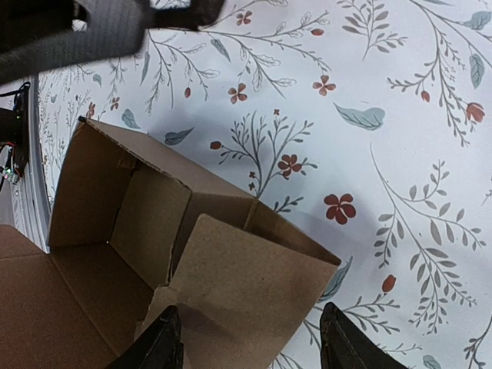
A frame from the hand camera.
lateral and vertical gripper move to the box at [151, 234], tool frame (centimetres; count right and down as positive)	(-7.1, 2.3)
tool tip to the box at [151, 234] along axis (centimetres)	8.7
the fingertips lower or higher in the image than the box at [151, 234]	lower
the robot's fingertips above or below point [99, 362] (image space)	above
